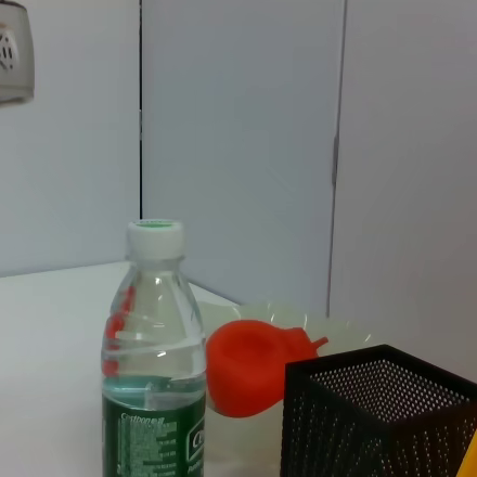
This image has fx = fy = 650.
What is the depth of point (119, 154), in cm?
96.6
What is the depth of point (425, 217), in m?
0.55
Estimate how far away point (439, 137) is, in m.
0.53
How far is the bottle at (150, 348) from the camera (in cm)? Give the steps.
Actual size: about 5.7 cm
Edge pixels: (102, 348), (204, 348)
Size in the image = 204 - 102 = 102 px
Depth = focal length * actual size / size in the image = 650 * 5.7 / 102 = 36.3 cm
